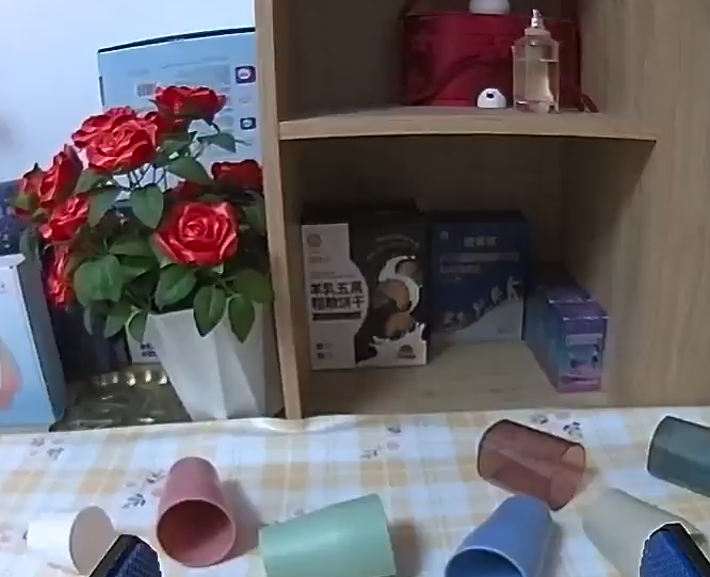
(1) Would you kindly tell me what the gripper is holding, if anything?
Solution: It doesn't appear to be holding anything.
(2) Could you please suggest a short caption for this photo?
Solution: Tabletop scene before a wooden shelf
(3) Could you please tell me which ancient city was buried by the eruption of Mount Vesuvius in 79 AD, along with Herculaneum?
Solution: The Roman city of Pompeii was buried by that eruption.
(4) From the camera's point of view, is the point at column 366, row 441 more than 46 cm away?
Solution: yep
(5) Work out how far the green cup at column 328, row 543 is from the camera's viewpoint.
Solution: 49.6 cm
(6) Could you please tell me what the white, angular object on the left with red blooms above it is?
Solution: A flower vase
